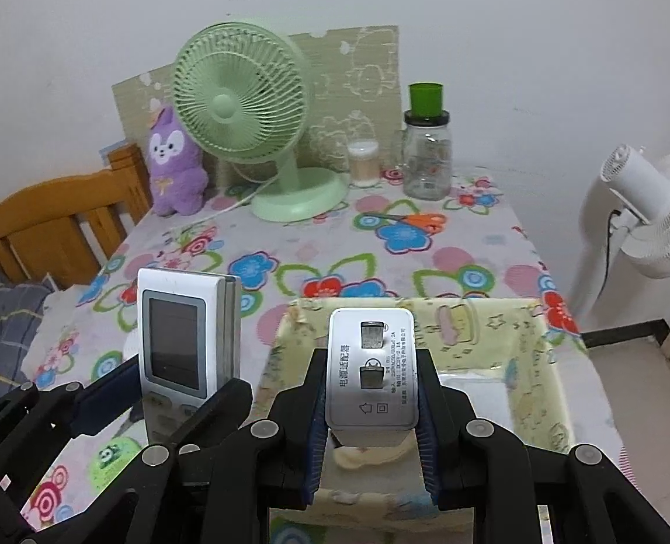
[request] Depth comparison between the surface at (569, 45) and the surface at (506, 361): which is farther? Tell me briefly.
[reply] It would be the surface at (569, 45).
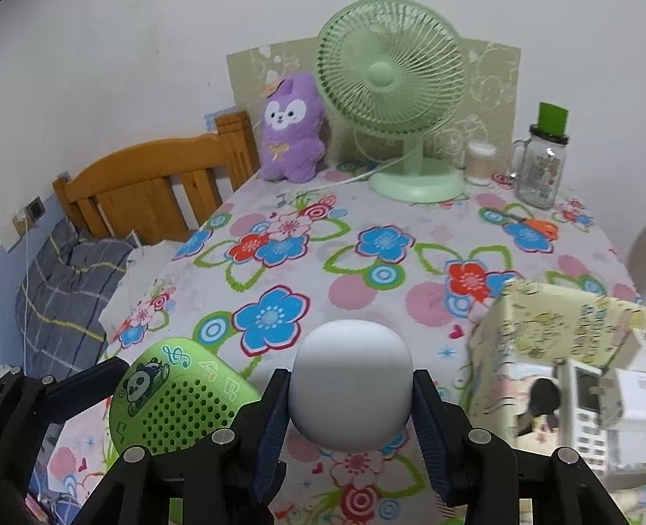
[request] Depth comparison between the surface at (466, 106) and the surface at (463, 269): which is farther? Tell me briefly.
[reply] It would be the surface at (466, 106).
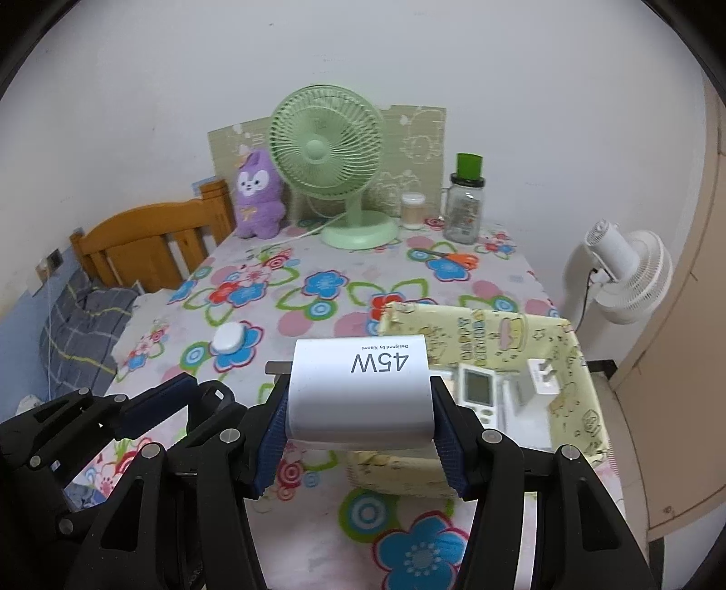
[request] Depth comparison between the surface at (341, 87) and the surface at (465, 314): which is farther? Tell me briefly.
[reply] It would be the surface at (341, 87).
